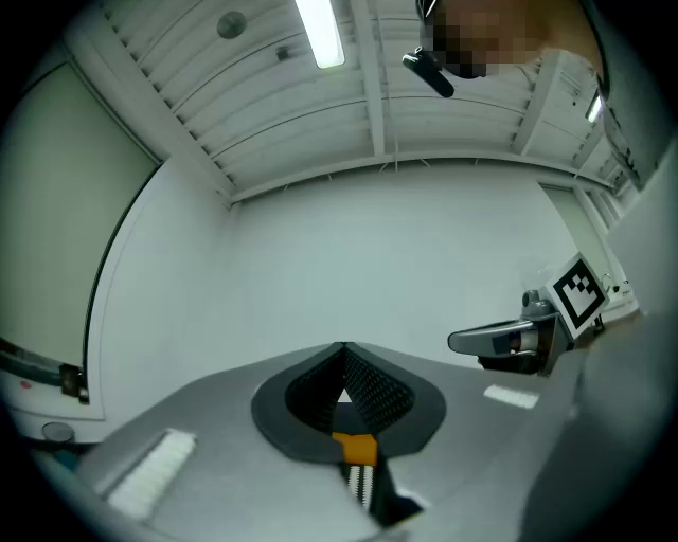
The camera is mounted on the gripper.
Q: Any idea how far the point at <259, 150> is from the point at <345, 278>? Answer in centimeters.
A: ~158.1 centimeters.
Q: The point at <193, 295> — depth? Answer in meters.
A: ~1.176 meters.
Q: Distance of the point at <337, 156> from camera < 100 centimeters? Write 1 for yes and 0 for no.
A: 0
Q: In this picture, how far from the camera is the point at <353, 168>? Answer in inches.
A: ~62.3 inches.
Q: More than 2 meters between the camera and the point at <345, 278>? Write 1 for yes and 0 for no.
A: 0
